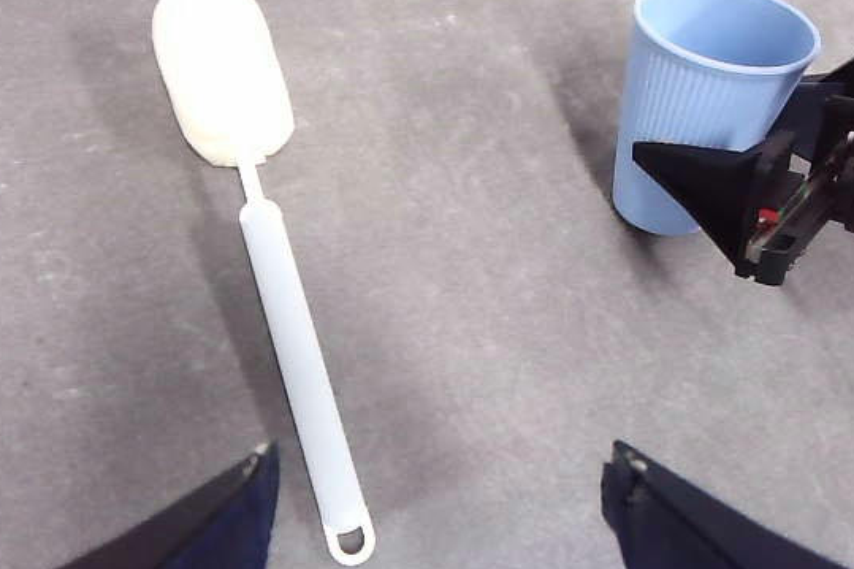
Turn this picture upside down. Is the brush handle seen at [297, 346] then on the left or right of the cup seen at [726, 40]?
right
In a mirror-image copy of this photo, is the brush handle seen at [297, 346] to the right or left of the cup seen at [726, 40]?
right
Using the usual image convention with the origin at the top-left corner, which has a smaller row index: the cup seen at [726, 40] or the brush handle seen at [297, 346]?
the cup
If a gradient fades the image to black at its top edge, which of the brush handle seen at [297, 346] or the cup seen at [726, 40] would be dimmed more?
the cup
